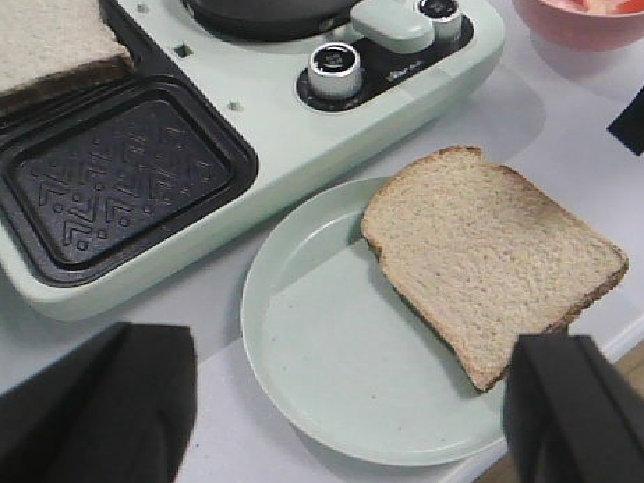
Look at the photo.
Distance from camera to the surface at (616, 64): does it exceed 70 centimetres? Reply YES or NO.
NO
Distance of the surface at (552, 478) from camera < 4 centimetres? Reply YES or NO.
NO
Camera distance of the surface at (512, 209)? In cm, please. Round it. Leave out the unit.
40
